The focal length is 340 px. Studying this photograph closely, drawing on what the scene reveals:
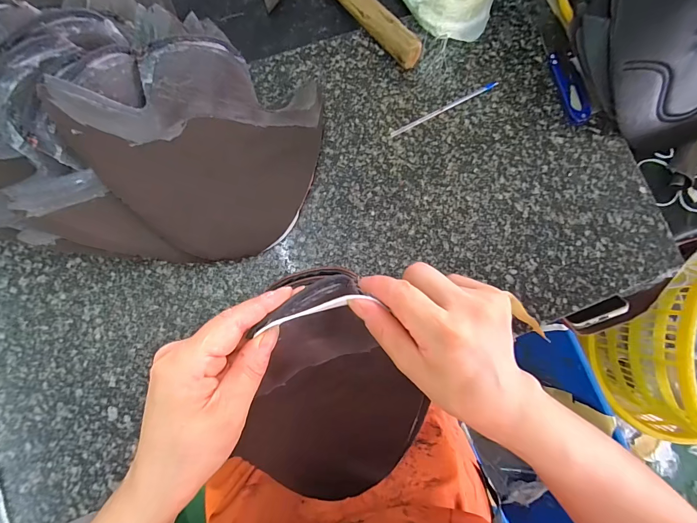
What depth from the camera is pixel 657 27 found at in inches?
11.32

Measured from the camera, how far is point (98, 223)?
0.270m

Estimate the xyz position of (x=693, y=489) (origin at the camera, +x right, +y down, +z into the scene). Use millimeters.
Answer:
(1100, 726, 1076)

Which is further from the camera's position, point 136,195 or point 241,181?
point 241,181

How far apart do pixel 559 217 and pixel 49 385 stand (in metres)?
0.493

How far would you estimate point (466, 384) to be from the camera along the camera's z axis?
198 mm

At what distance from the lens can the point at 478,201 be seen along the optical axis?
0.333 m

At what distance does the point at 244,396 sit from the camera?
0.202 metres

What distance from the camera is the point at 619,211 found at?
1.111 ft

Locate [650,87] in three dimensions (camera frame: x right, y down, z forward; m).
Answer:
(0.286, -0.165, 0.320)

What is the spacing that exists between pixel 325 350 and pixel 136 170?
0.213 meters

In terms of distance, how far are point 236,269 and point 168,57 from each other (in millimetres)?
184

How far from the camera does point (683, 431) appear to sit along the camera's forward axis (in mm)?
749

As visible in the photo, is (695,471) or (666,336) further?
(695,471)

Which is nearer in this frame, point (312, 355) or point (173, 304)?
point (312, 355)

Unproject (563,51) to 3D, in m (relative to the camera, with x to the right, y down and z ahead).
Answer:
(0.226, -0.220, 0.353)

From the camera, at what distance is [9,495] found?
0.276 metres

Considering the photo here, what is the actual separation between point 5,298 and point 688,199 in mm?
676

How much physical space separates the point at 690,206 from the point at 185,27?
0.530 metres

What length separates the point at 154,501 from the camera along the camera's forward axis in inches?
7.46

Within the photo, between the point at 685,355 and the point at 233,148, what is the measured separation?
0.844 m

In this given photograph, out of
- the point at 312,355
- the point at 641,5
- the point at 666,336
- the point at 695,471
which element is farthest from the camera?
the point at 695,471

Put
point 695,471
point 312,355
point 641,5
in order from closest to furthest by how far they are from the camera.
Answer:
point 312,355 → point 641,5 → point 695,471
